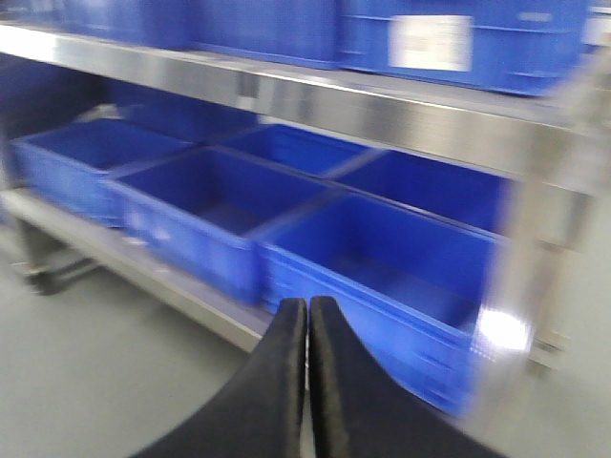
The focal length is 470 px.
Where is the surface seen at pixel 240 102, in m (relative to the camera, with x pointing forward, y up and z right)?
(0.718, 0.169, -0.098)

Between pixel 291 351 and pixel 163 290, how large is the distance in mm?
1035

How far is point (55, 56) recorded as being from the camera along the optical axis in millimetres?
989

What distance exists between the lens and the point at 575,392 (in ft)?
3.75

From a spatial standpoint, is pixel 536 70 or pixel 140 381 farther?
pixel 140 381

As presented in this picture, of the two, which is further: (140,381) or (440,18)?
(140,381)

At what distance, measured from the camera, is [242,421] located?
66 millimetres

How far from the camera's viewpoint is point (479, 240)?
1031 mm

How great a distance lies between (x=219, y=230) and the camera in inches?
36.75

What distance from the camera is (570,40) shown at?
0.65 m

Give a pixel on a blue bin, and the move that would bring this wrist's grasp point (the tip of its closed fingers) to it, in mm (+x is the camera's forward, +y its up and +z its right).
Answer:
[382,268], offset (1044, -106, 191)

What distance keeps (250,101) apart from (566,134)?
42.7 centimetres

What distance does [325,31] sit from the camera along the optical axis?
78.8 centimetres

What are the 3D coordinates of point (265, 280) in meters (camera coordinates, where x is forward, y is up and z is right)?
(0.959, -0.135, -0.079)

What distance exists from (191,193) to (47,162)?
1.279 ft

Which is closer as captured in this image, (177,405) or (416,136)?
(416,136)

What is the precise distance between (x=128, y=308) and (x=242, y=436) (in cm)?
158.5

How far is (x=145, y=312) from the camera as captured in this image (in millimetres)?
1505
